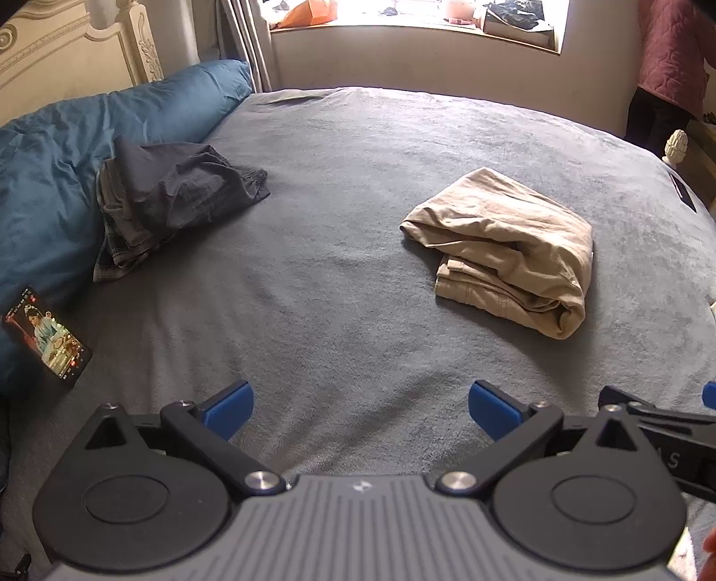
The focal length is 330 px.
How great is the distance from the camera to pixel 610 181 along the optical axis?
0.54 metres

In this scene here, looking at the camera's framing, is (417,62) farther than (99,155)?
Yes

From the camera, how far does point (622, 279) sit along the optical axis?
0.39 metres

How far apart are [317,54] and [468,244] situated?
1.50 metres

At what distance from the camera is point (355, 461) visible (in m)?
0.29

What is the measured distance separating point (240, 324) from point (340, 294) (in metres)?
0.13

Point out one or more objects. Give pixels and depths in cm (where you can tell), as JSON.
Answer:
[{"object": "blue quilt", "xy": [49, 188]}, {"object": "dark grey garment", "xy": [175, 191], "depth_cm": 42.6}, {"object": "phone", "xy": [46, 342]}]

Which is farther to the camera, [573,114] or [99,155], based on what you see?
[573,114]

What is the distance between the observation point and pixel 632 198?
504 mm

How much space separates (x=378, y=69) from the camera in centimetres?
134.3

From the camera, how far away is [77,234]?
1.302 ft

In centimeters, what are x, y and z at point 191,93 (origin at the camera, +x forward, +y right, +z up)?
(67.5, -44.2, 54.4)

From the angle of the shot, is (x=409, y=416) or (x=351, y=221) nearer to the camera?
(x=409, y=416)

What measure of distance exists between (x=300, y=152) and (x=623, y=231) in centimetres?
63.6

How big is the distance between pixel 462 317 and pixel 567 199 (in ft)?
1.16

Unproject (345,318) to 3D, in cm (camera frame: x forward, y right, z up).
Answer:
(39.1, -1.7, -2.0)

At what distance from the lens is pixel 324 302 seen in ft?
1.33

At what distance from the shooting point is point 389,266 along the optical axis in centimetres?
43.5
